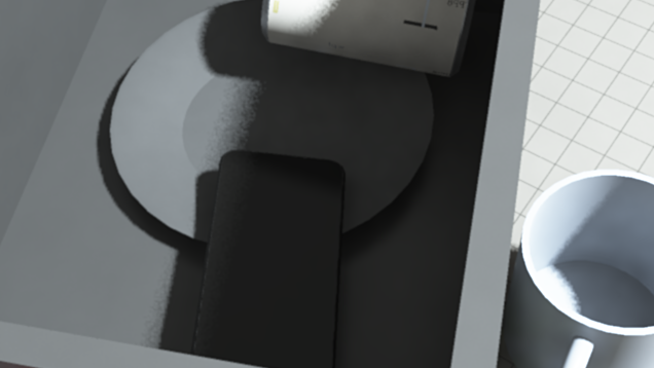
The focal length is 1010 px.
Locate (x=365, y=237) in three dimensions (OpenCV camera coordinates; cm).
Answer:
(2.2, 3.2, 59.0)

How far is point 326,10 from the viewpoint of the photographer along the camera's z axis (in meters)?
0.594

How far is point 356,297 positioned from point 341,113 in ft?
0.425

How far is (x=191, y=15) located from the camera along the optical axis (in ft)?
2.294

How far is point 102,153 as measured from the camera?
0.634 m

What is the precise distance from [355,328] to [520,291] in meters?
0.102

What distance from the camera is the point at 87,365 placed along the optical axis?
12.32 inches

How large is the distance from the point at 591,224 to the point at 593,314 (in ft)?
0.167

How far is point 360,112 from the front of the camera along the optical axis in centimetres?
63.9

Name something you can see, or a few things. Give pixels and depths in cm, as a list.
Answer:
- plate (261, 108): 64.4 cm
- phone (273, 264): 54.6 cm
- mug (609, 278): 56.8 cm
- can (371, 7): 59.0 cm

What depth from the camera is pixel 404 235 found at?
59.0 cm

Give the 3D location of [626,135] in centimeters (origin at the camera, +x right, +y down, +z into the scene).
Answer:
(18.3, -3.0, 62.9)

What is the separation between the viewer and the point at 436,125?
2.085 feet

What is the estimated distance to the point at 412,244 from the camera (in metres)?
0.587

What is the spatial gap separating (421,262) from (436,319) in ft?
0.121
